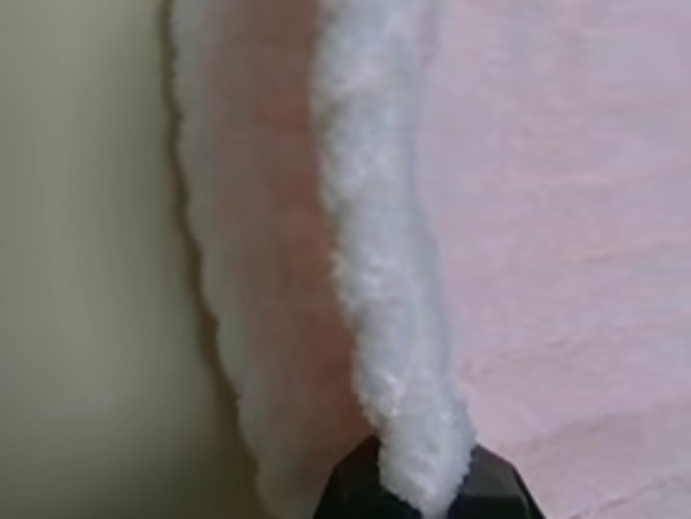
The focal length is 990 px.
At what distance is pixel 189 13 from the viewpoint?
142 millimetres

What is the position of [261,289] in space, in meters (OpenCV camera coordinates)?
(-0.011, 0.004, 0.126)

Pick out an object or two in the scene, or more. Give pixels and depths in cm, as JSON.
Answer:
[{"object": "towel", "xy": [409, 432], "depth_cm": 10.0}]

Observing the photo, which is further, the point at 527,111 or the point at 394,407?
the point at 527,111

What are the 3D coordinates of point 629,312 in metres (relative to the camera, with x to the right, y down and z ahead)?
(0.043, 0.008, 0.150)

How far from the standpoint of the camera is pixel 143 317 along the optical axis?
0.443 feet

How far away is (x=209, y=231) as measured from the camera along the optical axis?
131 mm

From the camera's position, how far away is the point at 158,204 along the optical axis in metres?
0.137

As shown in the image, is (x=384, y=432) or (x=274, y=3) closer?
(x=384, y=432)

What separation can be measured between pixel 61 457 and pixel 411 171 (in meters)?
0.058

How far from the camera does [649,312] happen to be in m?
0.152

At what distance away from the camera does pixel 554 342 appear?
0.143 metres

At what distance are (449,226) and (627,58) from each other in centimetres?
4.4

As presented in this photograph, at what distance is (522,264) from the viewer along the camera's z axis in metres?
0.143

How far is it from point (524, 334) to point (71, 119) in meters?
0.069

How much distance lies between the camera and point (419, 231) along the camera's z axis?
11.0cm

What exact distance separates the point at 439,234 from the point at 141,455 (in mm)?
50
